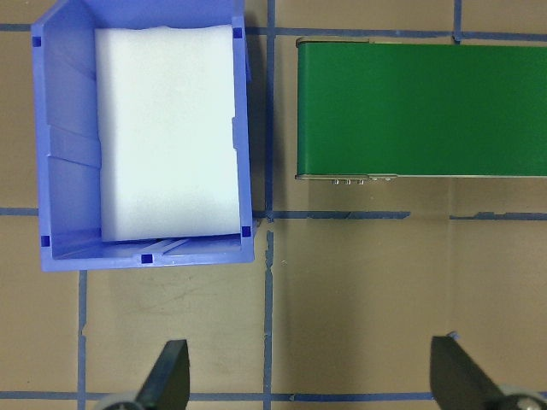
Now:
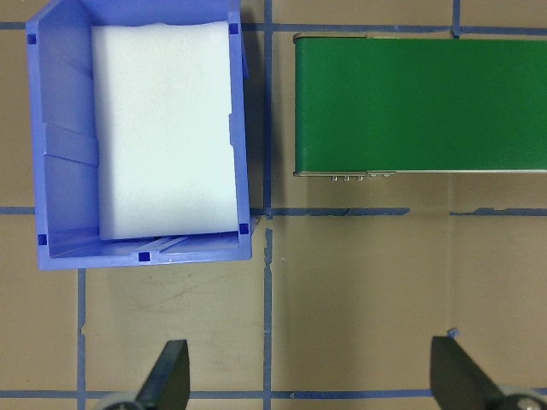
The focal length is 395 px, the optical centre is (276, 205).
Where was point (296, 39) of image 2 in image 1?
[299, 44]
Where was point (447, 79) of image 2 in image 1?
[448, 84]
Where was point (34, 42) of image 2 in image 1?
[39, 44]
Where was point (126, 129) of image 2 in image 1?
[129, 131]
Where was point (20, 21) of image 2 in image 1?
[25, 23]
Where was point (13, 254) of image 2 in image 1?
[14, 254]
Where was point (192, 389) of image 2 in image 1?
[192, 391]
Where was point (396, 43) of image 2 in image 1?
[398, 48]
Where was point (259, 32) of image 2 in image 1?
[262, 36]
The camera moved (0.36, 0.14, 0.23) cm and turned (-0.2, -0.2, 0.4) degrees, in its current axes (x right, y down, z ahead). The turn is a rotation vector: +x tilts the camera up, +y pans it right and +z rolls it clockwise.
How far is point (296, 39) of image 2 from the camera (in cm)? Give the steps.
Same point in image 1: (299, 44)
Lens distortion: small
With the camera's turn undone = (299, 44) rotated by (0.2, 0.2, -0.4) degrees = (299, 42)
Parallax in x = 299 - 296 = 3 px, too small to triangulate
Depth ~ 43.6 cm
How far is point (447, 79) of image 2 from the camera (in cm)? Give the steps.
Same point in image 1: (448, 84)
Lens distortion: small
With the camera's turn undone = (448, 84) rotated by (0.2, 0.2, -0.4) degrees = (449, 81)
Parallax in x = 449 - 447 = 2 px, too small to triangulate
Depth ~ 43.2 cm
